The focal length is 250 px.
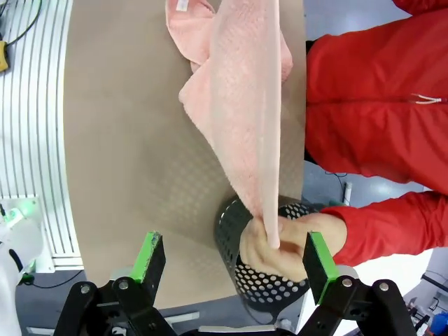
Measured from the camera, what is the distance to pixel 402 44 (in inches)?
14.64

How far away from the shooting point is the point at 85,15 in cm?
42.0

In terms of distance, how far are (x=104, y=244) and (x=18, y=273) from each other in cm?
24.4

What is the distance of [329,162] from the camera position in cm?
68.5

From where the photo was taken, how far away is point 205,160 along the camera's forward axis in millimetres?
583

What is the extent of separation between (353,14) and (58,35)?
2.222 meters

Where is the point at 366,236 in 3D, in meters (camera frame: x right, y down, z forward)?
(0.211, 0.095, 0.327)

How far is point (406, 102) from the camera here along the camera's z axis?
15.25 inches

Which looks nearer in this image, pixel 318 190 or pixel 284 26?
pixel 284 26

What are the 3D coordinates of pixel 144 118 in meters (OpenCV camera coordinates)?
(-0.173, -0.116, 0.516)

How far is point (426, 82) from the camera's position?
0.339 meters

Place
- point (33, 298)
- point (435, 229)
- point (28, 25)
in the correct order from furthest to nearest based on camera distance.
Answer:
1. point (33, 298)
2. point (28, 25)
3. point (435, 229)

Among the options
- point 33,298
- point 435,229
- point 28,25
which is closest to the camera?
point 435,229

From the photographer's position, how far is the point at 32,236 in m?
0.533

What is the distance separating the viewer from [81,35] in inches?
16.88

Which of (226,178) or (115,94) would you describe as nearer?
(115,94)

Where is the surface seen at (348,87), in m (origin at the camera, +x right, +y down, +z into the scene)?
(0.283, -0.195, 0.506)

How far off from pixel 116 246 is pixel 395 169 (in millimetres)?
653

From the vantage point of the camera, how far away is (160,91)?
1.696ft

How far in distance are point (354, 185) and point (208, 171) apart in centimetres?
192.0

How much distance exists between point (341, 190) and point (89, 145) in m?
2.011

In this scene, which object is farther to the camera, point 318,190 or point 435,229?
point 318,190

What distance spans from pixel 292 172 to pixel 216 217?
242 millimetres
